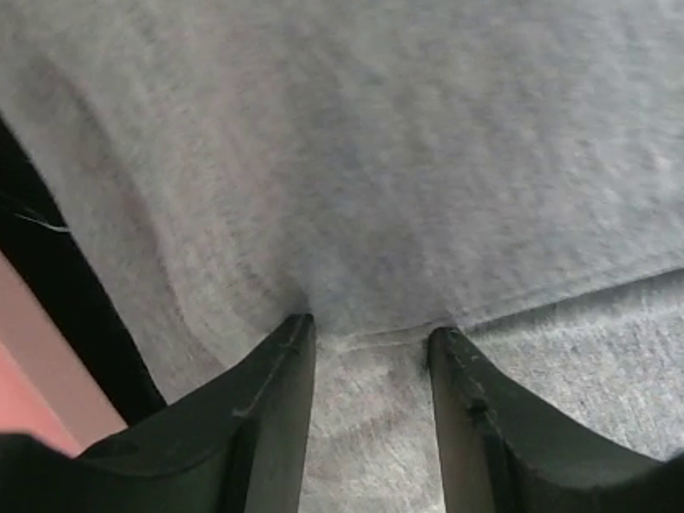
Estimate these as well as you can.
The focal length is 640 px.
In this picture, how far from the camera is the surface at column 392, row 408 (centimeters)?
16
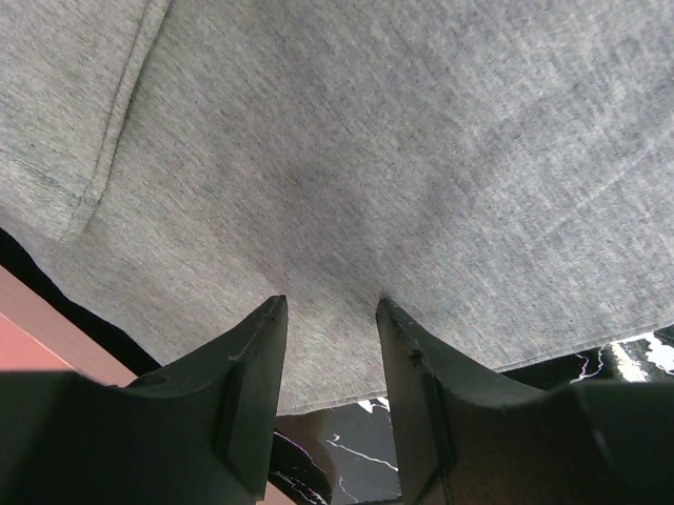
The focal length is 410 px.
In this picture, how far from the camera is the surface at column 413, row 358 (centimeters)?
10
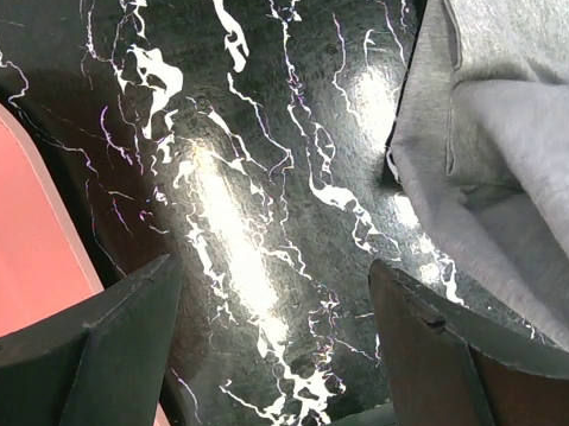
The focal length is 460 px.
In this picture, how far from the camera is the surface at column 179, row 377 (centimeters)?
35
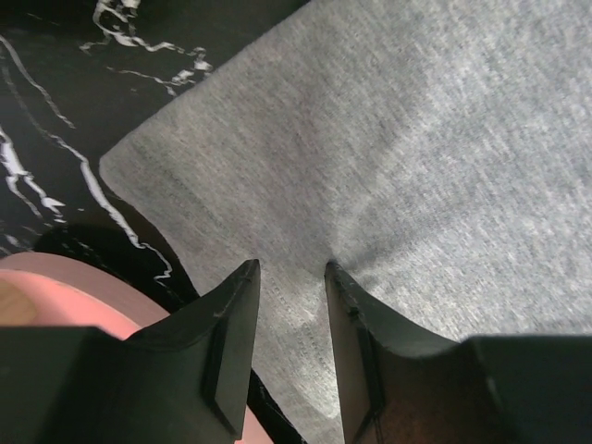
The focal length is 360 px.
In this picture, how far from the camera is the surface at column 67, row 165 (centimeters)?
17
